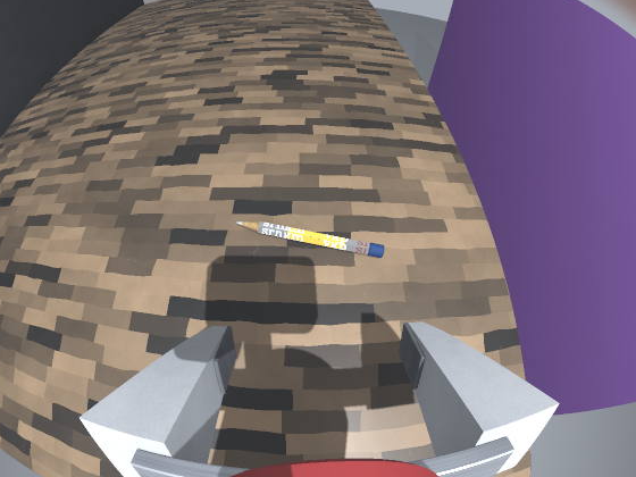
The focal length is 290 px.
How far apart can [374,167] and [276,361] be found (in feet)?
0.63

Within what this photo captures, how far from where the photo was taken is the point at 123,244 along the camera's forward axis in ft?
0.70

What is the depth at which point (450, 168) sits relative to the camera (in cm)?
28.0

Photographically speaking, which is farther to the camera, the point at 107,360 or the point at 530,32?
the point at 530,32

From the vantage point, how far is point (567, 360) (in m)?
0.40

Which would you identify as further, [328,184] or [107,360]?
[328,184]

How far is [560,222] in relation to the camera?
1.493 feet

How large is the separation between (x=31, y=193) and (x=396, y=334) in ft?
1.40

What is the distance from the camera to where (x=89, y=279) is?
0.19 metres

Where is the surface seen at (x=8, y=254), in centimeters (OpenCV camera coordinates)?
(-33.8, 2.1, 19.4)

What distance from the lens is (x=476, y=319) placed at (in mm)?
199

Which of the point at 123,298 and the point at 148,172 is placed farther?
the point at 148,172

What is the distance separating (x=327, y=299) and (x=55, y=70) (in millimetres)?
779

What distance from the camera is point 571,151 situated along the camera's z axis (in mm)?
406

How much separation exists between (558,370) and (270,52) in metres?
0.80

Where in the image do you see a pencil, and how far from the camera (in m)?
(316, 237), 0.218 m

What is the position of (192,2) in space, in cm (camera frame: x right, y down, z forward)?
(-36.5, -69.4, 61.5)

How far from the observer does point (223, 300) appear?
198mm
